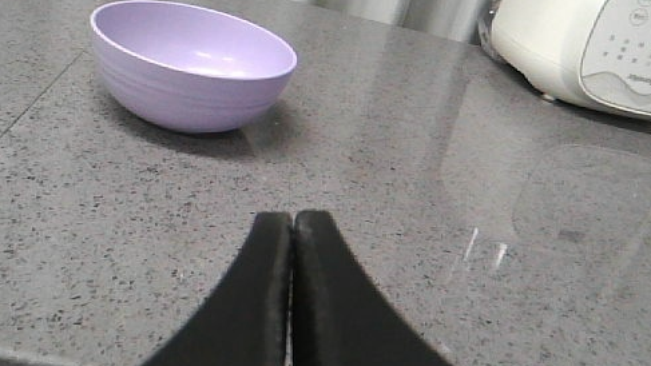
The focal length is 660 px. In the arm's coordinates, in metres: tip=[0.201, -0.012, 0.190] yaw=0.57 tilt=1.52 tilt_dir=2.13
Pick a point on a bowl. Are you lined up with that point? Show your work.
Bowl: at (161, 39)
Going straight down, the gripper lands: below the image
Gap right in the image ~ -0.072 m
Gap up in the image ~ 0.367 m
Image right, in the arm's axes = (cos(yaw), sin(yaw)) = (cos(0.57), sin(0.57)) = (0.842, 0.540)
Image up, in the arm's axes = (-sin(yaw), cos(yaw)) = (-0.540, 0.842)
Move = gap right * image right + gap up * image up = -0.072 * (0.842, 0.540) + 0.367 * (-0.540, 0.842) = (-0.259, 0.270) m
New position = tip + move = (0.201, -0.012) + (-0.259, 0.270) = (-0.058, 0.258) m
Distance to move = sqrt((-0.259)**2 + 0.270**2) = 0.374 m
Lined up (within 0.02 m)? 0.374 >= 0.02, so no
